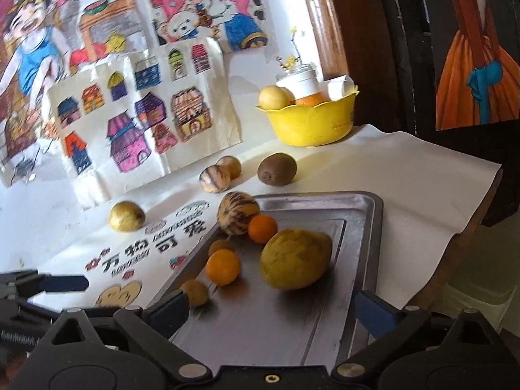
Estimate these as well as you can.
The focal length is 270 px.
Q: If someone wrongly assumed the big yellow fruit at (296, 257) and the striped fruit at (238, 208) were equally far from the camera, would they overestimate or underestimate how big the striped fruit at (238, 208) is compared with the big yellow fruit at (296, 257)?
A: underestimate
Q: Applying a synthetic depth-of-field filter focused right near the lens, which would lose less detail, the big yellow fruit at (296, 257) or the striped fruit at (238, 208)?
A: the big yellow fruit
